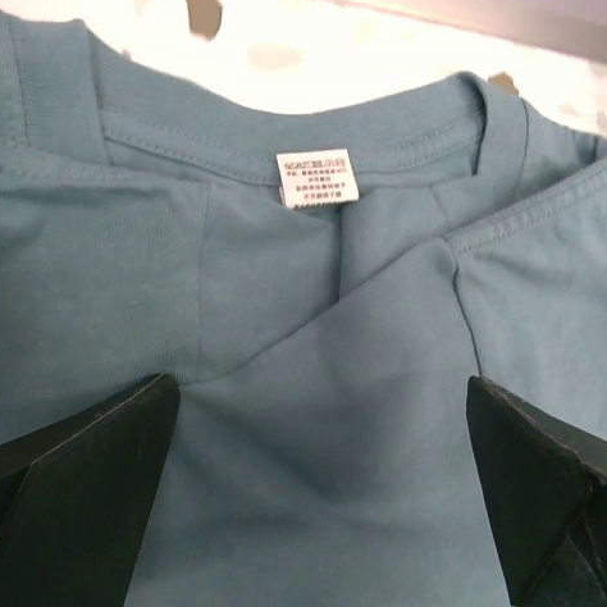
fingertip plane to the white label: 6 cm.
the cloth near (115, 242) sideways distance from gripper: 6 cm left.
